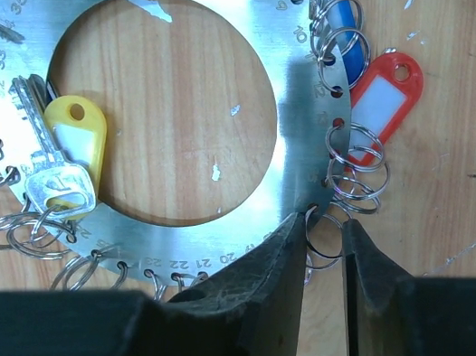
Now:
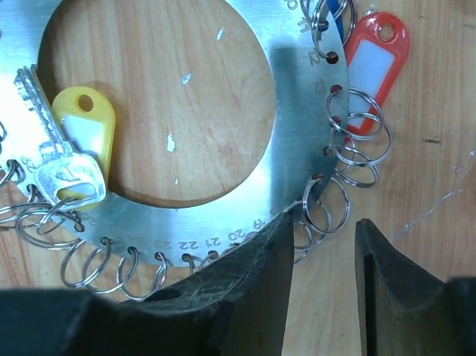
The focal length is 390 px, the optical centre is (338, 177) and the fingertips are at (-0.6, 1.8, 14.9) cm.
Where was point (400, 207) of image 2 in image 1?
[442, 241]
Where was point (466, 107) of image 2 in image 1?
out of view
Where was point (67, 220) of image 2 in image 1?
[63, 231]
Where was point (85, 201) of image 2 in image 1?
[75, 210]
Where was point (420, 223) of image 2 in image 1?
[461, 258]
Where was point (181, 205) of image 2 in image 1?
[175, 224]
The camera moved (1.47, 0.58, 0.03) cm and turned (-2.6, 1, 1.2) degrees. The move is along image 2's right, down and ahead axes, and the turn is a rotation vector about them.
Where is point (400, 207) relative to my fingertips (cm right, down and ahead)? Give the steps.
Match in image 1: (442, 241)
Lens distortion: small
With the camera's turn undone = (442, 241) rotated by (2.6, -1, -1.2) degrees = (435, 221)
Parallax in x = 435 - 400 = 35 px
Pixels from centre = 435 - 338 = 97 px
Depth = (focal length * move right - pixels from centre * move ahead) / parallax = (390 * 1.47 - 97 * 0.03) / 35 = (573.3 - 2.91) / 35 = 570.39 / 35 = 16.3 cm
Right of the camera = (x - centre x) * depth / focal length = (400 - 338) * 16.3 / 390 = 2.6 cm
Down from the camera = (y - centre y) * depth / focal length = (207 - 177) * 16.3 / 390 = 1.3 cm
Offset = (right, down, depth) - fingertips = (2.6, 1.3, 16.3) - (-0.6, 1.8, 14.9) = (3.2, -0.5, 1.4) cm
Between the fingers? maybe
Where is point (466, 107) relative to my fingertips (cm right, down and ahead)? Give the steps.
Match in image 1: out of view, so can't triangulate
Estimated depth ~ 15.0 cm
Right of the camera = (x - centre x) * depth / focal length = (466 - 338) * 15.0 / 390 = 4.9 cm
Down from the camera = (y - centre y) * depth / focal length = (107 - 177) * 15.0 / 390 = -2.7 cm
Offset = (right, down, depth) - fingertips = (4.9, -2.7, 15.0) - (-0.6, 1.8, 14.9) = (5.5, -4.5, 0.1) cm
Between the fingers? no
